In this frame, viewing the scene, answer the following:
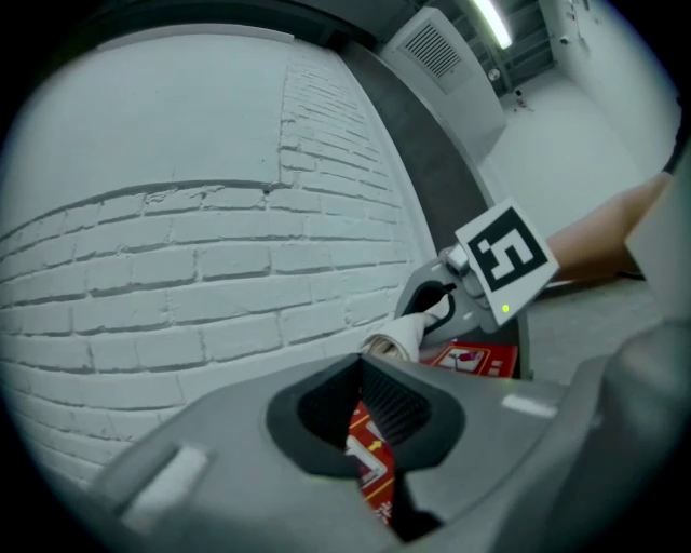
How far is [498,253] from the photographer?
0.10 m

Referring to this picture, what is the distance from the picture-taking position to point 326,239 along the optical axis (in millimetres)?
333

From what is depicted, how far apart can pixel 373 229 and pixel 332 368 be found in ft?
1.23

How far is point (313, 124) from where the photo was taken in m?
0.39

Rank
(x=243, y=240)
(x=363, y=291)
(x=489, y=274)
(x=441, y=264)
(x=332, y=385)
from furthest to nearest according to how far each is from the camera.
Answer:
1. (x=363, y=291)
2. (x=243, y=240)
3. (x=441, y=264)
4. (x=489, y=274)
5. (x=332, y=385)

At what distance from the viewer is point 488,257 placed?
111 mm

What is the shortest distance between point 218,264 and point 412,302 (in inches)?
11.56

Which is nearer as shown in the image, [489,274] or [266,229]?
[489,274]

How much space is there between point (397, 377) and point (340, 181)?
43.9 cm

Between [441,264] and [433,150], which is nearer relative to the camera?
[441,264]

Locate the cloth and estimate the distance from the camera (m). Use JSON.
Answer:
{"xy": [394, 339], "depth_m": 0.144}

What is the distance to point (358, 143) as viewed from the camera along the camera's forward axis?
0.48 meters

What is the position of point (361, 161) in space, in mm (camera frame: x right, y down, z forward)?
(22, -362, 462)

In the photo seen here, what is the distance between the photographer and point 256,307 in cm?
23.6

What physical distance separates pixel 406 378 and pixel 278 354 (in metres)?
0.24

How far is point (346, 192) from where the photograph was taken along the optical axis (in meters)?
0.39

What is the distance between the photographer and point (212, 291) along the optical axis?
20.4cm

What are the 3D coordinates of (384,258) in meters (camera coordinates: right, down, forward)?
(0.079, -0.041, 0.413)
